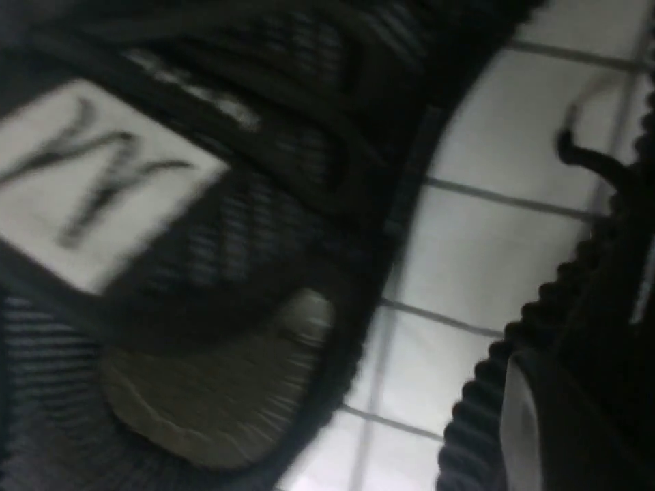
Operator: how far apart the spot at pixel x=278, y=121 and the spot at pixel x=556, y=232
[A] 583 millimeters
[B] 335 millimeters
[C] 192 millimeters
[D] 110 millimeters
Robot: D
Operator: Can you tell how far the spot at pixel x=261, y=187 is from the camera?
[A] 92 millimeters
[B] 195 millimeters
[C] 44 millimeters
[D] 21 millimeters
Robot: A
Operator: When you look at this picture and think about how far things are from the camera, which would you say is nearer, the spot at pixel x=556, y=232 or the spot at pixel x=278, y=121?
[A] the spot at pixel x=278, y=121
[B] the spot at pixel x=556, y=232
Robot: A
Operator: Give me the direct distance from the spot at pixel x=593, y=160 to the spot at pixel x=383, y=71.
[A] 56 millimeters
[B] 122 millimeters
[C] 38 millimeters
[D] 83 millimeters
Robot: D
